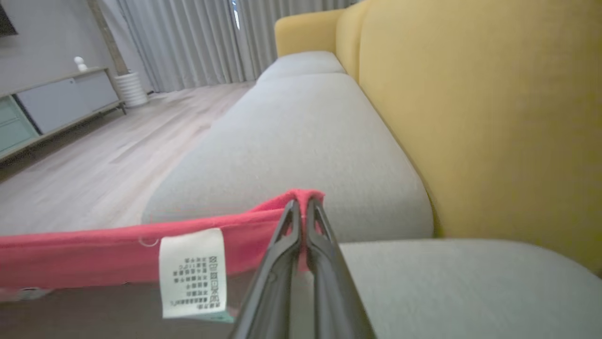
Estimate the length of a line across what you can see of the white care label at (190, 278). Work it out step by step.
True size ≈ 2.6 cm
Endpoints: (159, 282), (226, 274)
Size in the image = √((226 - 159)² + (282 - 274)²) = 67 px
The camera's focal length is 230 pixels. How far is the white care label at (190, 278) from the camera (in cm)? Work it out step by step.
Distance = focal length · true size / size in the image = 230 · 2.6 / 67 = 8.9 cm
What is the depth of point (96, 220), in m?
0.984
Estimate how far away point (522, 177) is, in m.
0.283
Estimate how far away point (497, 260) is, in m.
0.243
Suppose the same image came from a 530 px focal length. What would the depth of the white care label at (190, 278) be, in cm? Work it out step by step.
Distance = focal length · true size / size in the image = 530 · 2.6 / 67 = 20.6 cm
